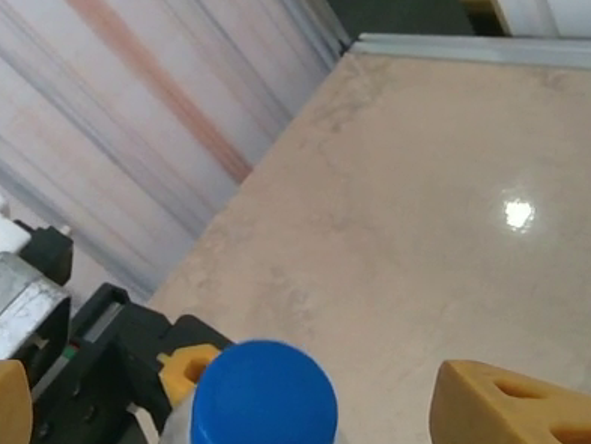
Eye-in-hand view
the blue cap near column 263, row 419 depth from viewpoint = 12.2 centimetres
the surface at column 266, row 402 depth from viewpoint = 12.3 centimetres
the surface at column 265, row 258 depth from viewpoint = 71.0 centimetres
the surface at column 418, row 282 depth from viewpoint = 58.1 centimetres
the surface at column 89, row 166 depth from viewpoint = 74.7 centimetres
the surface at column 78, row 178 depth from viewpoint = 74.3 centimetres
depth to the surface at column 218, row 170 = 87.5 centimetres
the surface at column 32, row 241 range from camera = 15.7 centimetres
